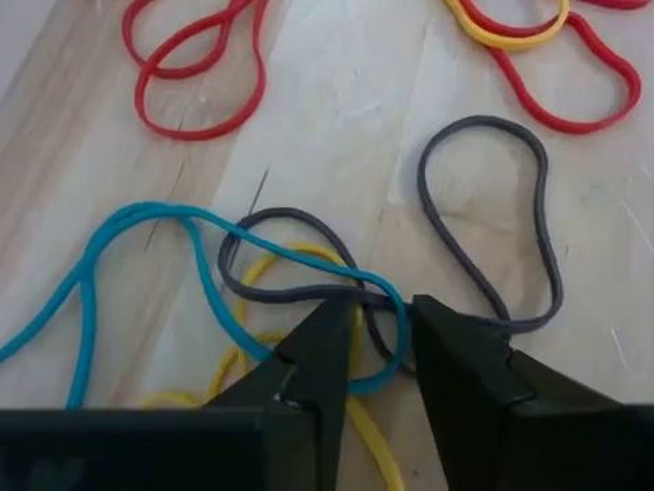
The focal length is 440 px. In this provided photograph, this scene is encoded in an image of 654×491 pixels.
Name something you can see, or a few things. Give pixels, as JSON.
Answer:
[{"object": "blue band", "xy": [89, 263]}, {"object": "grey band", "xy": [541, 224]}]

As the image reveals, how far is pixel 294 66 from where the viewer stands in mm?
135

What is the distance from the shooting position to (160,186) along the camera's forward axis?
0.123 m

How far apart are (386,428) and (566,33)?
131 mm

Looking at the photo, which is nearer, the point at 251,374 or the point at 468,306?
the point at 251,374

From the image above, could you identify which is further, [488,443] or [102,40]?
[102,40]

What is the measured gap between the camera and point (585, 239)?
0.116 metres

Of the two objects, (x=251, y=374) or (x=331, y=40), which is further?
(x=331, y=40)

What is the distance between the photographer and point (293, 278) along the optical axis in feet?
0.375

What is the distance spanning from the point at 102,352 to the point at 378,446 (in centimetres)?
6.9

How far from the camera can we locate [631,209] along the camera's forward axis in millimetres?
118

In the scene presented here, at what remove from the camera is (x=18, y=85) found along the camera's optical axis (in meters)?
0.135

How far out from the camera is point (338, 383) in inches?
2.99

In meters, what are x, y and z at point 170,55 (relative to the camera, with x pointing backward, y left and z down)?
(-0.137, 0.048, -0.058)

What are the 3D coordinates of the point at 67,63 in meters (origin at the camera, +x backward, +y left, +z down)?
(-0.137, 0.079, -0.055)

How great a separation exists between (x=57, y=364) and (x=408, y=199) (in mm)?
97

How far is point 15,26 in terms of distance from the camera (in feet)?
0.465
